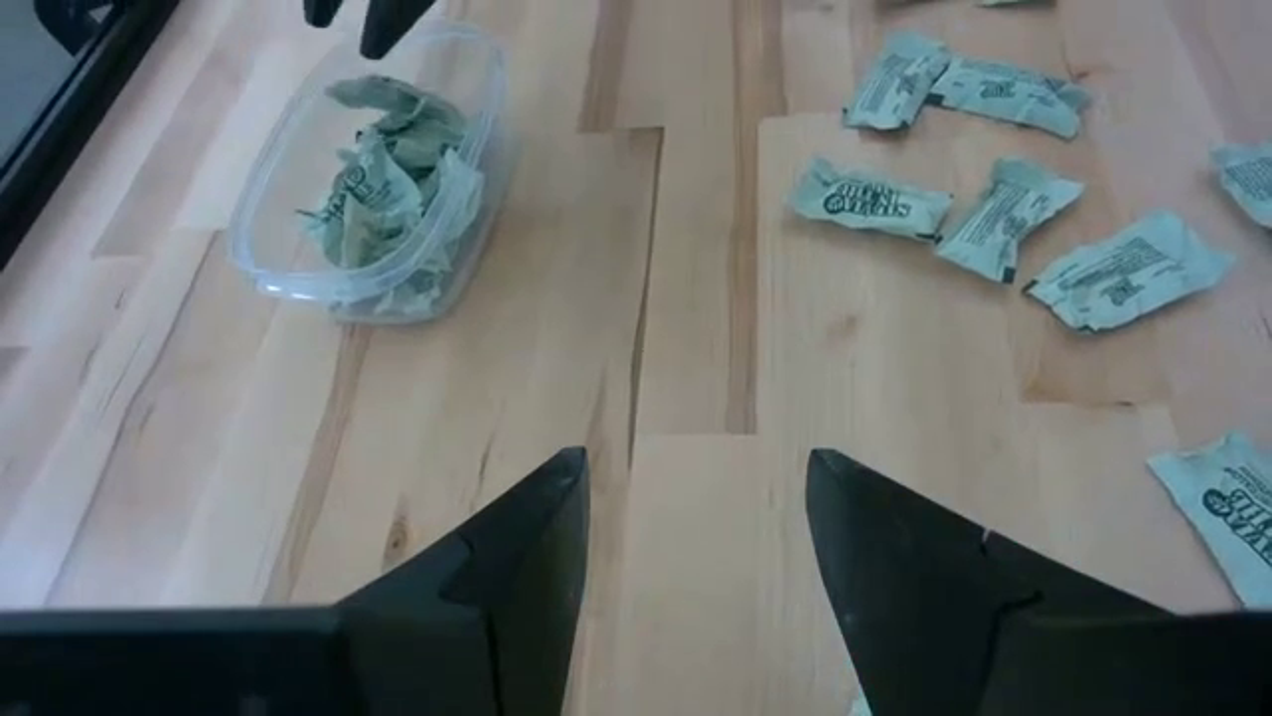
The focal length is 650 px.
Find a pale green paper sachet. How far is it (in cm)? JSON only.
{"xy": [1127, 275], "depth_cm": 22.3}
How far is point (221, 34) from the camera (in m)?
0.419
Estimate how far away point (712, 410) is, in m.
0.233
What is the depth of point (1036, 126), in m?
0.263
